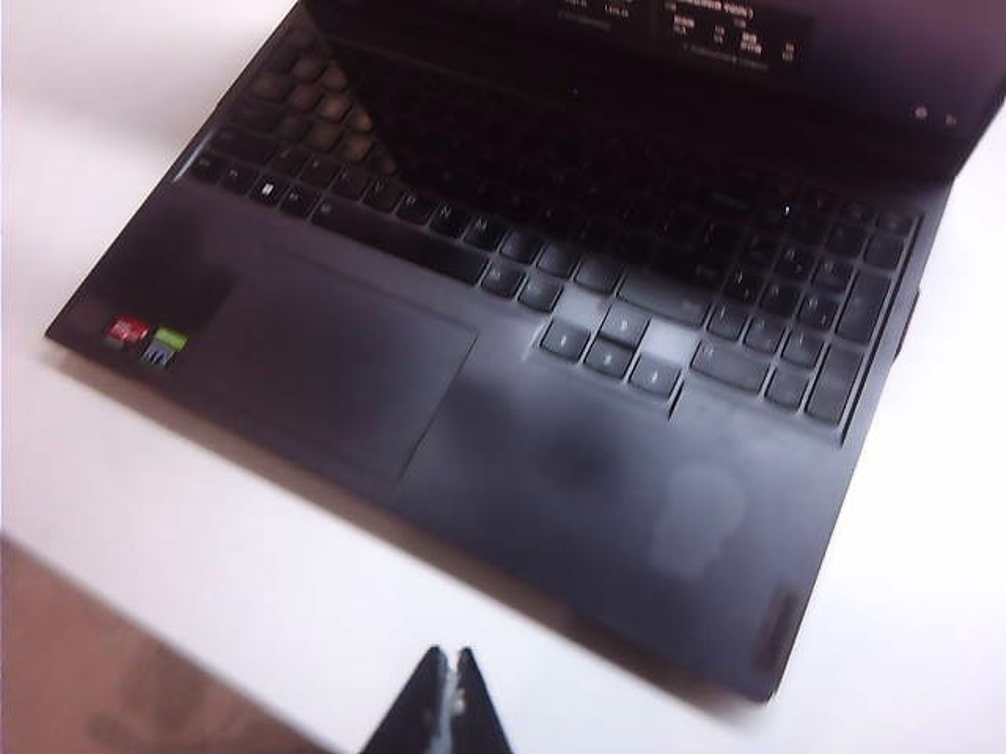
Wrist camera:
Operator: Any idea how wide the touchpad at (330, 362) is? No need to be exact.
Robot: about 80 millimeters
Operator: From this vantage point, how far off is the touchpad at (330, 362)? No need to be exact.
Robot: about 317 millimeters
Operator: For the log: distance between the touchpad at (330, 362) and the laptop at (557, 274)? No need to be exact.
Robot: about 108 millimeters
